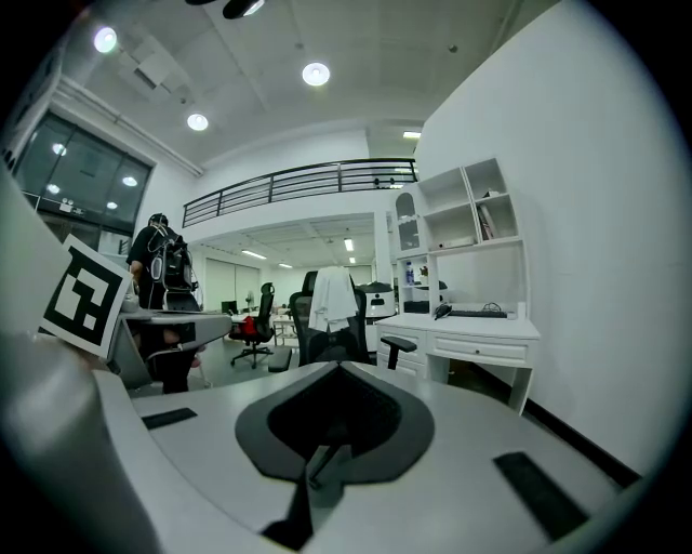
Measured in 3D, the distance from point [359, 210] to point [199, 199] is 4.2 m.
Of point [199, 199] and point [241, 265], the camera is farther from point [241, 265].
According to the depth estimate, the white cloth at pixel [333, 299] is 1.0 m from the camera.
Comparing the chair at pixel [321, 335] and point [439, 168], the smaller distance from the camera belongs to the chair at pixel [321, 335].
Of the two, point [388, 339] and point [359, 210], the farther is point [359, 210].
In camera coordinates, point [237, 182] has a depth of 3.3 m.
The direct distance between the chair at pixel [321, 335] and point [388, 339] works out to 0.4 m.
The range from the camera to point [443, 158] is 1.8 m.
